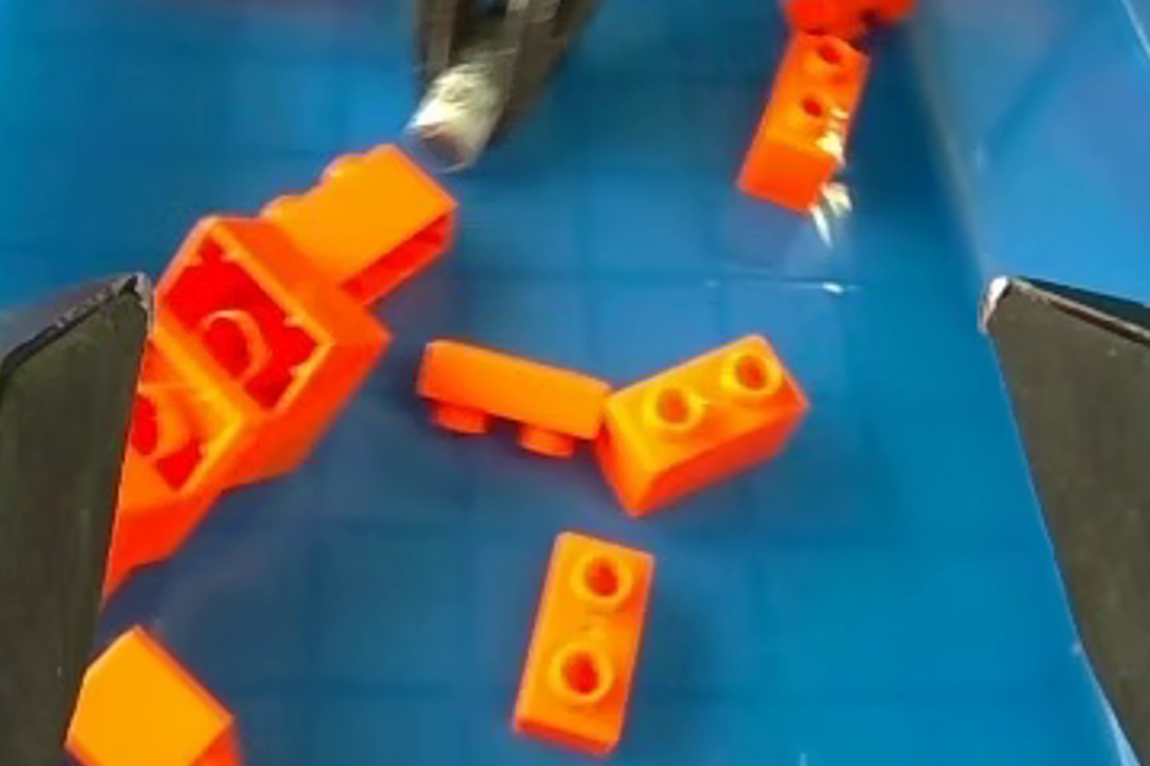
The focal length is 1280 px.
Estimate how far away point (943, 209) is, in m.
0.25
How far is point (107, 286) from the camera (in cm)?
9.1
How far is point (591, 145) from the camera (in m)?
0.25
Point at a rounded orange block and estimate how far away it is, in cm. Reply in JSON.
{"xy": [725, 411], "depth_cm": 20.4}
